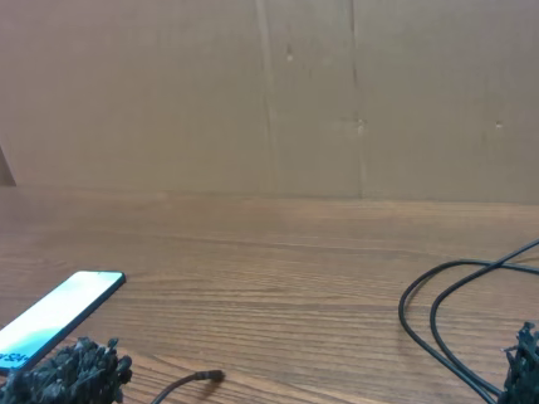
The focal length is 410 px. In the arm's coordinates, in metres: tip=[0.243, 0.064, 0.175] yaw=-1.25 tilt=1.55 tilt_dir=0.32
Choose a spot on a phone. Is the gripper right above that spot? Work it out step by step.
Phone: pixel (11, 351)
Where the gripper would land: below the picture
Gap right in the picture ~ -0.315 m
Gap up in the picture ~ 0.224 m
Picture right, in the arm's axes = (cos(yaw), sin(yaw)) = (cos(-1.25), sin(-1.25)) = (0.315, -0.949)
Picture up, in the arm's axes = (-sin(yaw), cos(yaw)) = (0.949, 0.315)
Move = gap right * picture right + gap up * picture up = -0.315 * (0.315, -0.949) + 0.224 * (0.949, 0.315) = (0.113, 0.369) m
New position = tip + move = (0.243, 0.064) + (0.113, 0.369) = (0.356, 0.433) m
Length of the move = sqrt(0.113**2 + 0.369**2) = 0.386 m
Lined up (within 0.02 m)? 0.386 >= 0.02, so no
